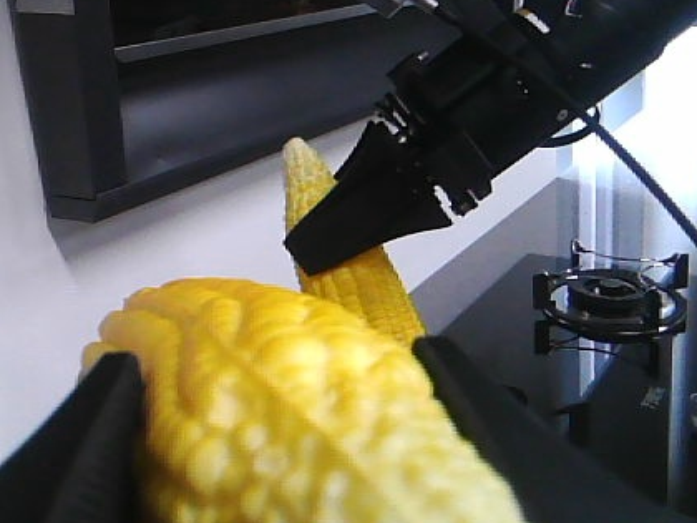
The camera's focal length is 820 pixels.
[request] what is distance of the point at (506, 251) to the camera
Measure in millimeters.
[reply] Roughly 1287 mm.
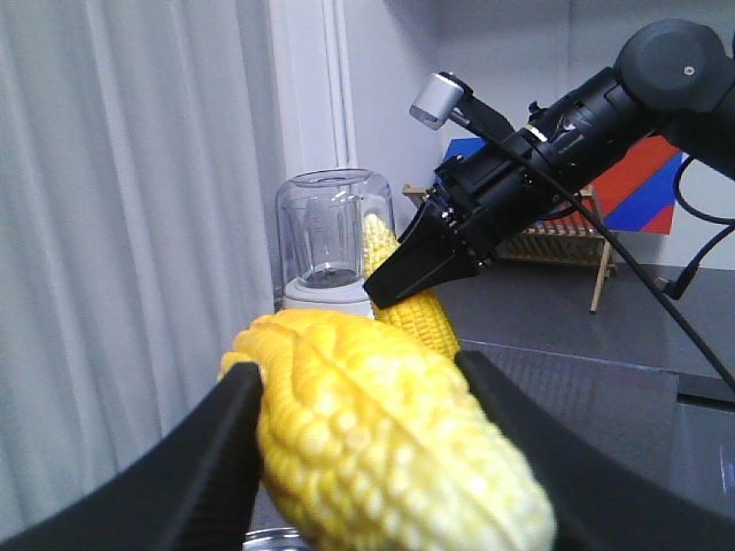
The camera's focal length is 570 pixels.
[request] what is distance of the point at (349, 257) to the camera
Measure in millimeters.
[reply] Roughly 1034 mm.
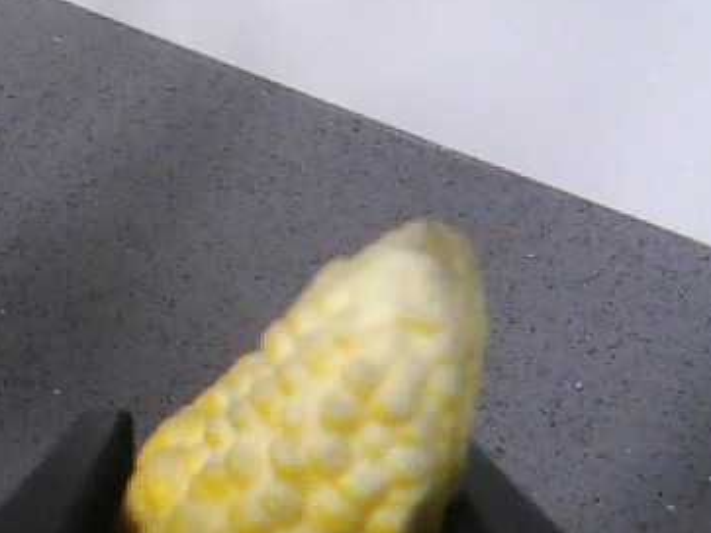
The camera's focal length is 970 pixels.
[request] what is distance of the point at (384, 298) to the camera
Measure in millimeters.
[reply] Roughly 93 mm.
